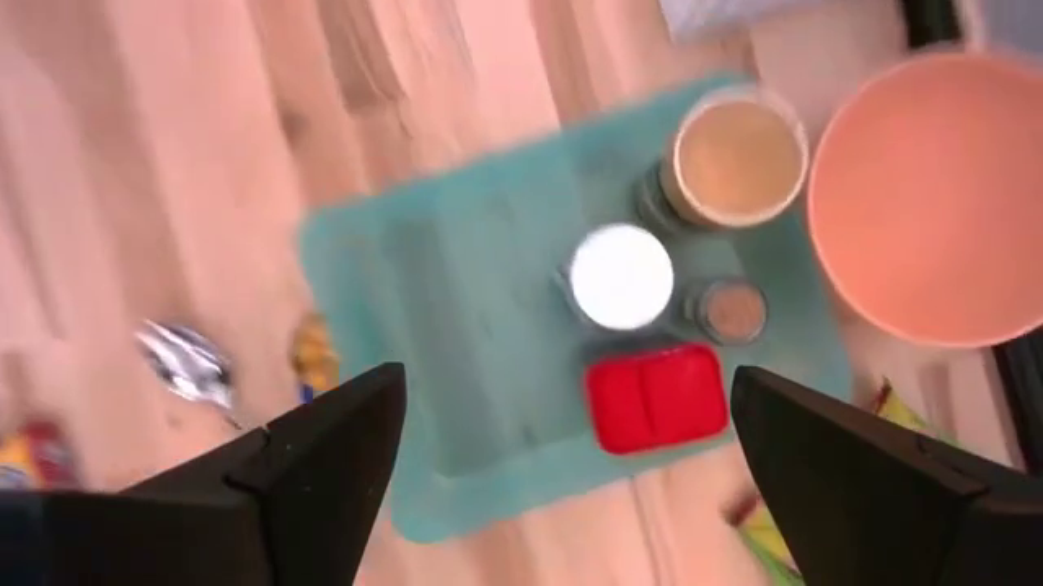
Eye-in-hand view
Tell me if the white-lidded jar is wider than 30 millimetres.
Yes
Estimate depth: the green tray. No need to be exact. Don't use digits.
Three hundred forty-six millimetres
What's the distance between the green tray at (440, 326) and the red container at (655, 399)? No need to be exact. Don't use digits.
One hundred fifty millimetres
